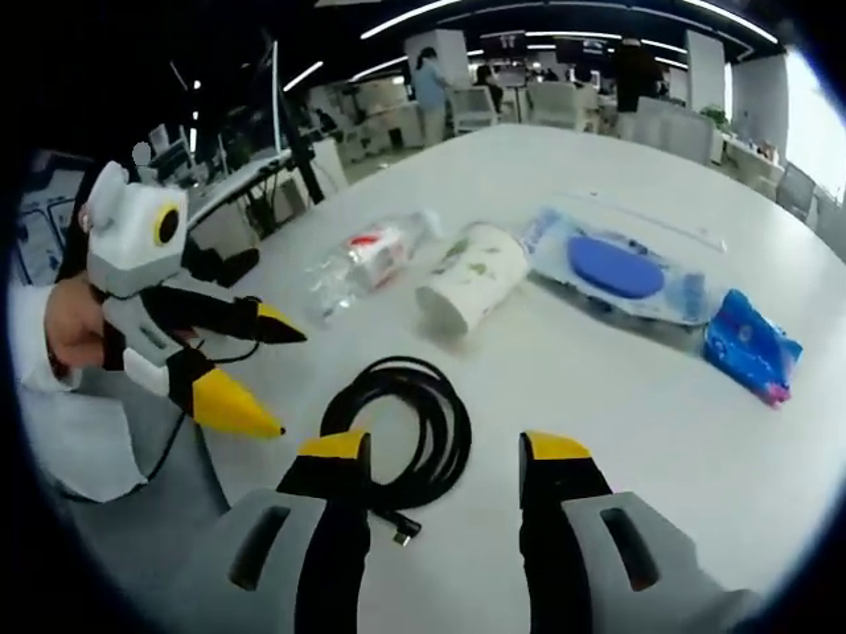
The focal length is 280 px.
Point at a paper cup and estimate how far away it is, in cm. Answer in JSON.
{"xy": [480, 270], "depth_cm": 20.6}
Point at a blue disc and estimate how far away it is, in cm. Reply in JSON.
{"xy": [624, 274], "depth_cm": 22.5}
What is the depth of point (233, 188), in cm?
36.8
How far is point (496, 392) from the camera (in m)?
0.19
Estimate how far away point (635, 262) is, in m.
0.23
